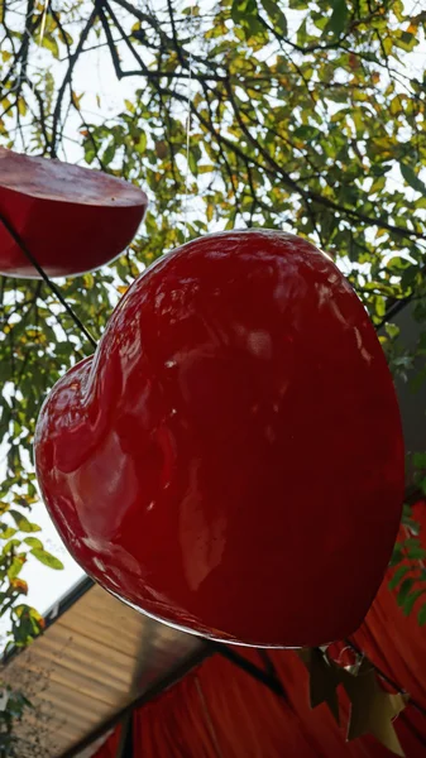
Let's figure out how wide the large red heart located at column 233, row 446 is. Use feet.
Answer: 1.4 feet
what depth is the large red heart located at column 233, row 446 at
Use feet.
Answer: 4.8 feet
